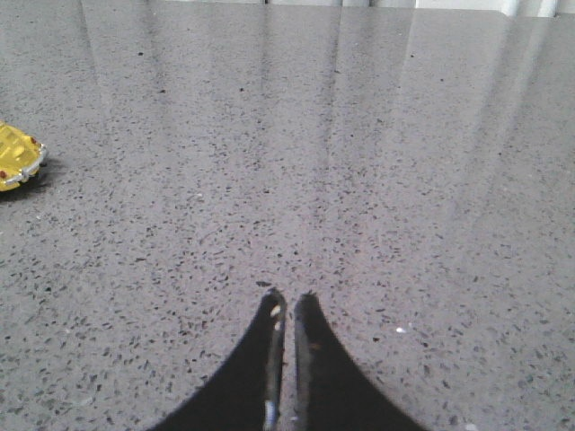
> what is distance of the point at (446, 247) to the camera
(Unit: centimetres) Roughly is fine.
21 centimetres
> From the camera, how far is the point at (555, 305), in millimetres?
181 millimetres
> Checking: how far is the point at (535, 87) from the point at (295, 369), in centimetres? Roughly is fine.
37 centimetres
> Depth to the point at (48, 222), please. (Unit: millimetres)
212 millimetres
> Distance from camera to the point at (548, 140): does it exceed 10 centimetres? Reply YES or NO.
YES
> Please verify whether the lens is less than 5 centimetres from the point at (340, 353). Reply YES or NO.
NO
